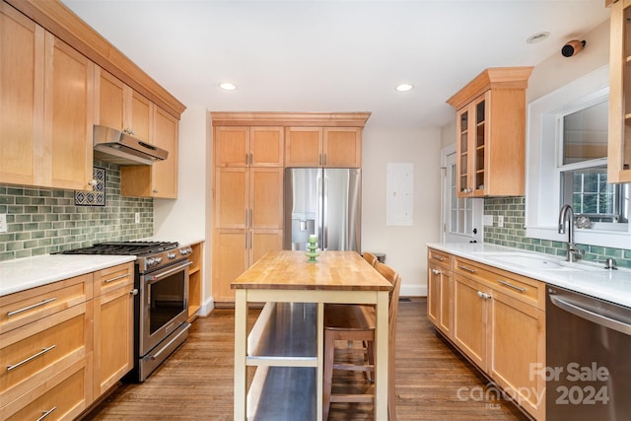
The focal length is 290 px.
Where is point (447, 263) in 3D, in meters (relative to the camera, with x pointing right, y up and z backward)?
(1.19, -0.48, -2.60)

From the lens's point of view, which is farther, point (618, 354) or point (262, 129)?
point (262, 129)

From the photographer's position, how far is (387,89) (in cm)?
283

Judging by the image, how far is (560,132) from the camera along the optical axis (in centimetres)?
230

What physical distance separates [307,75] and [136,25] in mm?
1281

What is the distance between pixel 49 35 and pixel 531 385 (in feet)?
11.2

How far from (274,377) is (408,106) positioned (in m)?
3.05

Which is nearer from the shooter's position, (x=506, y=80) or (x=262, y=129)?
(x=506, y=80)

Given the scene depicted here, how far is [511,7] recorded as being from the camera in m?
1.69

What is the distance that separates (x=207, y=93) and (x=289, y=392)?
282 cm

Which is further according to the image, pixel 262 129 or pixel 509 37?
pixel 262 129

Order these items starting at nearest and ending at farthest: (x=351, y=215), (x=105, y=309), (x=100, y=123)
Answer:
1. (x=105, y=309)
2. (x=100, y=123)
3. (x=351, y=215)

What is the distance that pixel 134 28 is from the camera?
6.22ft

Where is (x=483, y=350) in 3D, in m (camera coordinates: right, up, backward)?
(1.19, -0.99, -2.04)

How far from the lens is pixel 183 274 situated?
8.85ft

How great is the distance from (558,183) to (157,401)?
3384mm

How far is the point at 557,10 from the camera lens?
68.3 inches

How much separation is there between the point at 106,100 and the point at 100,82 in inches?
5.0

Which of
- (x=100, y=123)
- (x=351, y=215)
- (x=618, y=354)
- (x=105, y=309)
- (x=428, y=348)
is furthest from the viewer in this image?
(x=351, y=215)

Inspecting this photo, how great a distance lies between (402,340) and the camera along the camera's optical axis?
9.25 ft

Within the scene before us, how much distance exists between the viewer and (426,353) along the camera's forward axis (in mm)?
2566

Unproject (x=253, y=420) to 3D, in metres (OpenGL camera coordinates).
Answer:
(-0.36, -1.23, -1.68)

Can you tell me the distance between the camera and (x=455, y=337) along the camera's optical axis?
2.45 m
